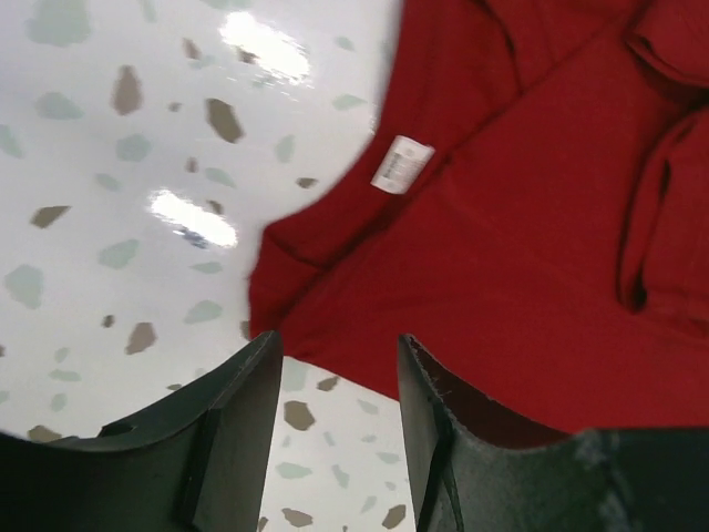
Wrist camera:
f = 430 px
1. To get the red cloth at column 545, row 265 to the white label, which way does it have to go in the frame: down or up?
up
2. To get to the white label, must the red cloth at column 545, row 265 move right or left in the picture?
left
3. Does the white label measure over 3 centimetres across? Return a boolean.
false
